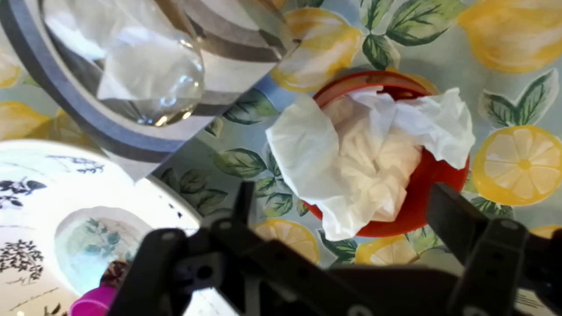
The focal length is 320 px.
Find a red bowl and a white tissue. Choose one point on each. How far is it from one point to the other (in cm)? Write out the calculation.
Red bowl: pixel (434, 171), depth ≈ 25.0 cm
White tissue: pixel (348, 154), depth ≈ 24.3 cm
Difference in the image plane ≈ 6.9 cm
Depth difference = 25.0 - 24.3 = 0.7 cm
Total distance = sqrt(difference in the image plane^2 + depth difference^2) = sqrt(6.9^2 + 0.7^2) = 6.9 cm
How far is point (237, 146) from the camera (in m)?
0.313
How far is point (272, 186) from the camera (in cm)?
32.3
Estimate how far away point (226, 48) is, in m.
0.150
